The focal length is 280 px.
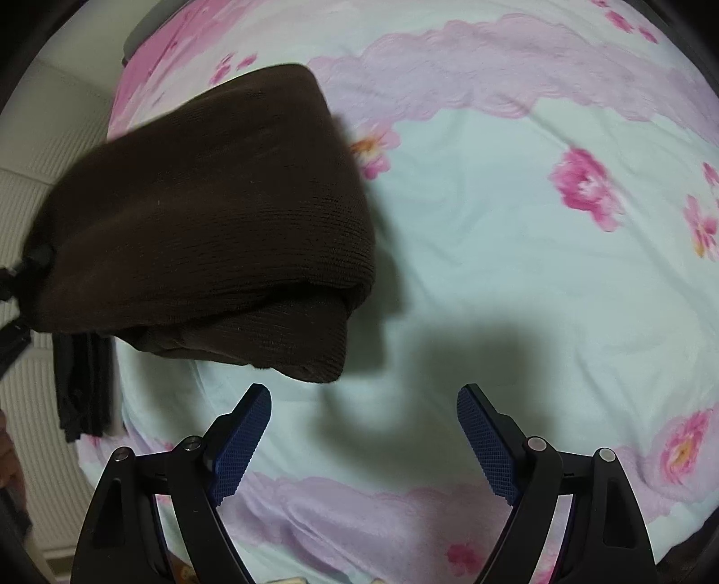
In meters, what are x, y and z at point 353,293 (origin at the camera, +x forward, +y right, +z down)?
(0.137, -0.005, -0.008)

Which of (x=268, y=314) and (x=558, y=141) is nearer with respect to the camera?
(x=268, y=314)

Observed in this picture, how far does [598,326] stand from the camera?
0.450 feet

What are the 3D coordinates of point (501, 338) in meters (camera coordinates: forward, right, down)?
(0.161, 0.088, 0.018)

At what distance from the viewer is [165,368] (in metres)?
0.237

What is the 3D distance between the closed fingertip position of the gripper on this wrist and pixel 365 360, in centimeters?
5.6

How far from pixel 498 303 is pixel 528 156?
0.414 feet

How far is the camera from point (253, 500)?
0.199m

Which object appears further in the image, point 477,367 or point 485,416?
point 477,367

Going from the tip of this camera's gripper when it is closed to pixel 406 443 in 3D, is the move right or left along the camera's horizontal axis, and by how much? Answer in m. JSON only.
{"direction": "right", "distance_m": 0.027}

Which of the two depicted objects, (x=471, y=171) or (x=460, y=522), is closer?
(x=460, y=522)

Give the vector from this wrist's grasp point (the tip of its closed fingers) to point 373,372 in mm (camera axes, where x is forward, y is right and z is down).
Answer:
(53, 6, 5)

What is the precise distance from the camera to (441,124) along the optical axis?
0.190 metres

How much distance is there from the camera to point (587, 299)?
14.3 cm

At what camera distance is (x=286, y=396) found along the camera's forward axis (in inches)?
7.23

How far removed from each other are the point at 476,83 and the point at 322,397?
30.5cm

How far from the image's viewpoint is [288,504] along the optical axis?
18.2 cm

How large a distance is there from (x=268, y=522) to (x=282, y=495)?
0.053 meters

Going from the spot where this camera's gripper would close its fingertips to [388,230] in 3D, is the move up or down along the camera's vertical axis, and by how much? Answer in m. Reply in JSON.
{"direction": "up", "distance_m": 0.094}

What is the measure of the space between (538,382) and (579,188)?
0.503ft

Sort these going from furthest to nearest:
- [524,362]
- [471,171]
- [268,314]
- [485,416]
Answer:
[471,171]
[524,362]
[268,314]
[485,416]

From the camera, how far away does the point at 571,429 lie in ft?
0.433

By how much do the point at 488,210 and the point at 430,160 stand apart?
0.202 ft

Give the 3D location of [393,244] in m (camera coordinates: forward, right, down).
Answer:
(0.194, 0.022, -0.047)

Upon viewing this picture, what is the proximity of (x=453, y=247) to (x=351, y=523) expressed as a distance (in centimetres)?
21.4

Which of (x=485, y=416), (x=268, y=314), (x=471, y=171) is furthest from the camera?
(x=471, y=171)

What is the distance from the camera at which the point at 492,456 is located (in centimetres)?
7.4
